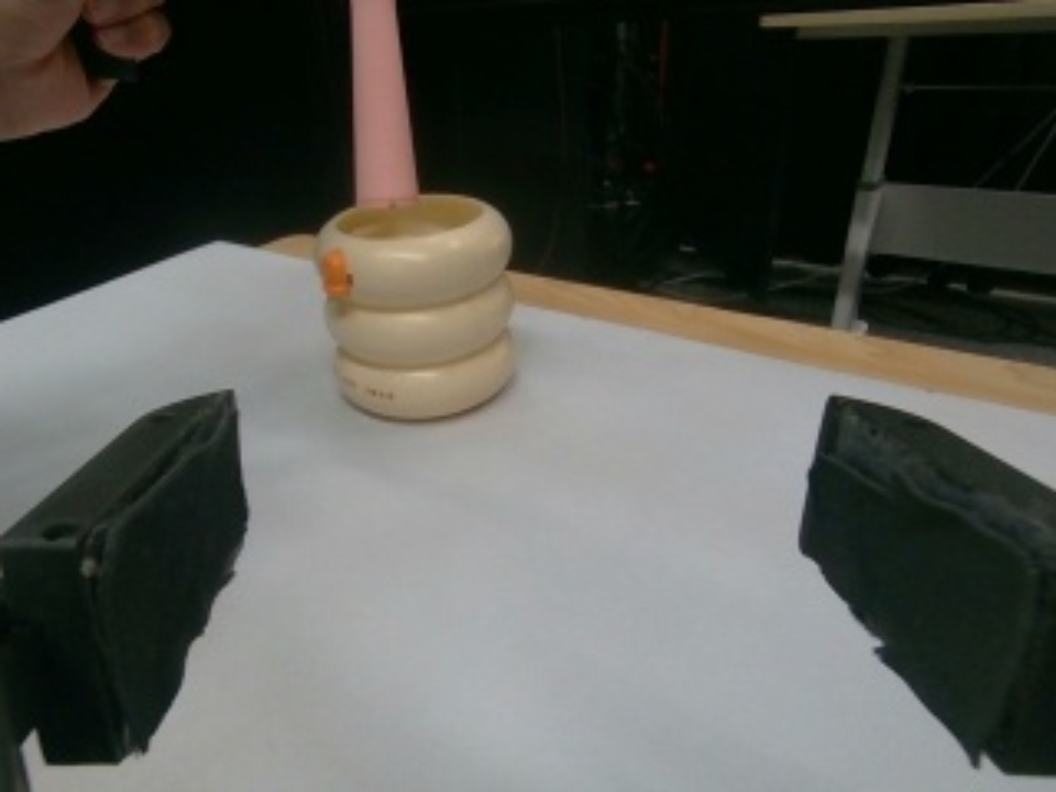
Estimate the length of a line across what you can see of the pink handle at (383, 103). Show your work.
True size ~ 2.5 cm
Edges: (356, 104), (408, 103)
Size in pixels = sqrt((408 - 356)**2 + (104 - 103)**2) = 52 px
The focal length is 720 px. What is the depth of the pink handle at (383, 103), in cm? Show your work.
Distance from the camera = focal length * true size / size in pixels = 720 * 2.5 / 52 = 34.6 cm
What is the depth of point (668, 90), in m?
2.002
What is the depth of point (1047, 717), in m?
0.063
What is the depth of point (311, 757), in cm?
22.2
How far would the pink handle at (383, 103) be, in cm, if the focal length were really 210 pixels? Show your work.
Distance from the camera = focal length * true size / size in pixels = 210 * 2.5 / 52 = 10.1 cm
